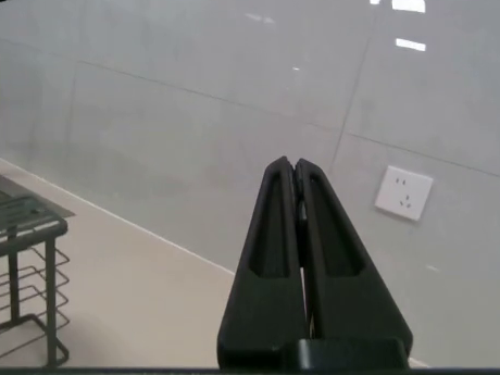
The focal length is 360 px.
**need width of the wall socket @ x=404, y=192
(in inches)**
3.6 inches

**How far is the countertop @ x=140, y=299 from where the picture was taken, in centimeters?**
59.8 centimeters

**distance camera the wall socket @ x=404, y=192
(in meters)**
0.678 meters

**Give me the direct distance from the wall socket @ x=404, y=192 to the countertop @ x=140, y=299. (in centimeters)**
51.6 centimeters

